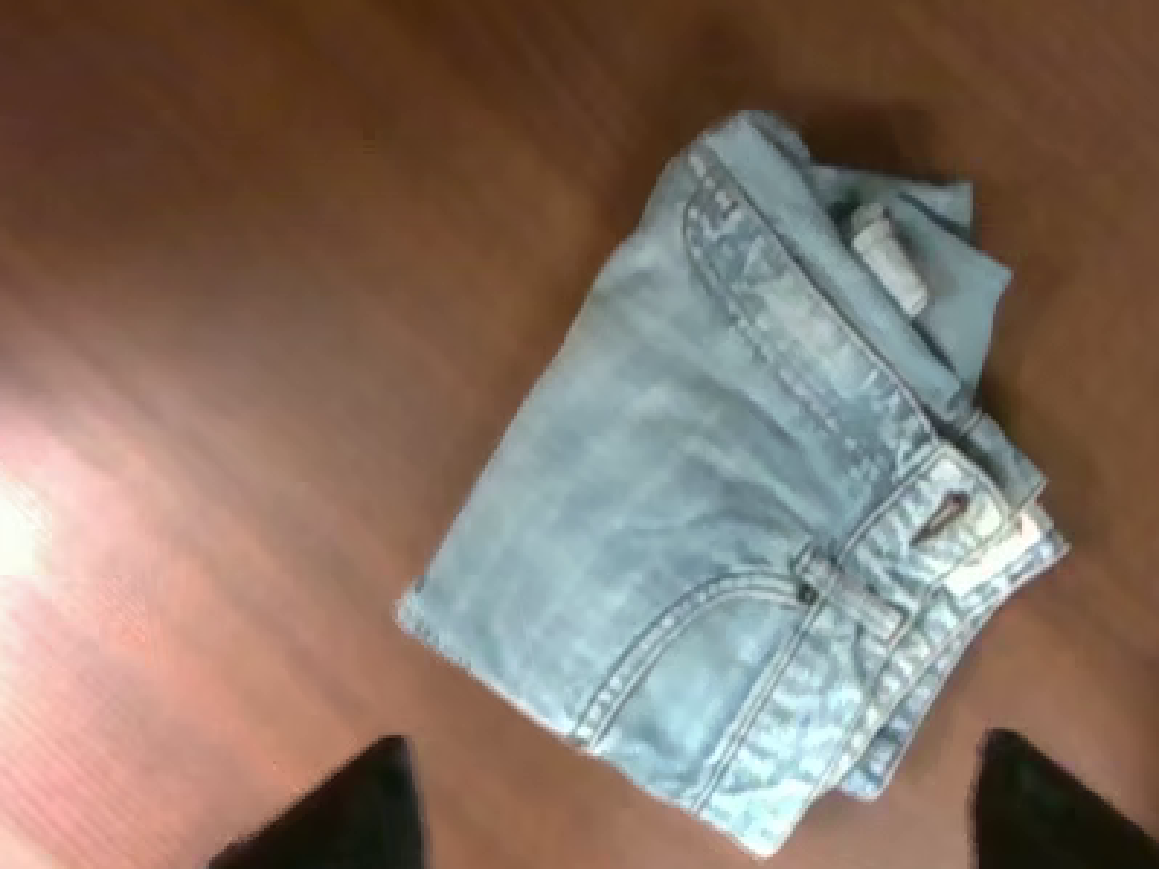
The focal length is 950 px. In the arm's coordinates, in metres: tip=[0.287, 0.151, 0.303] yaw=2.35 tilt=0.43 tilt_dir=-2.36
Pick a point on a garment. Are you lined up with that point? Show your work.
Garment: pixel (750, 533)
Going straight down, the gripper lands at: (700, 518)
Gap right in the image ≈ 0.020 m
Gap up in the image ≈ -0.006 m
Image right, in the arm's axes = (cos(yaw), sin(yaw)) = (cos(2.35), sin(2.35)) = (-0.703, 0.711)
Image up, in the arm's axes = (-sin(yaw), cos(yaw)) = (-0.711, -0.703)
Move = gap right × image right + gap up × image up = 0.020 × (-0.703, 0.711) + (-0.006) × (-0.711, -0.703) = (-0.010, 0.018) m
New position = tip + move = (0.287, 0.151) + (-0.010, 0.018) = (0.277, 0.169) m
Distance to move = √((-0.010)² + 0.018²) = 0.021 m
Lined up (within 0.02 m)? 0.021 ≥ 0.02, so no
